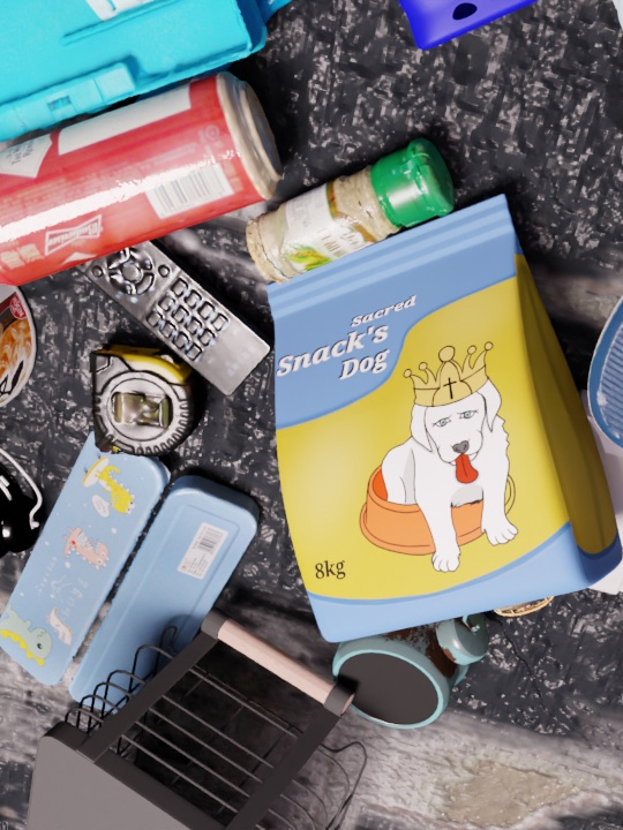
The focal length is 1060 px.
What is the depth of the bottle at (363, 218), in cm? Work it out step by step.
Endpoints: (254, 263), (449, 169)
True size ≈ 11.5 cm
Size in pixels = √((449 - 254)² + (263 - 169)²) = 216 px
Depth = focal length × true size / size in pixels = 1060 × 11.5 / 216 = 56.4 cm
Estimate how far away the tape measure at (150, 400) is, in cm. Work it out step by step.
Endpoints: (143, 348), (143, 456)
True size ≈ 6.4 cm
Size in pixels = 456 - 348 = 108 px
Depth = focal length × true size / size in pixels = 1060 × 6.4 / 108 = 62.8 cm
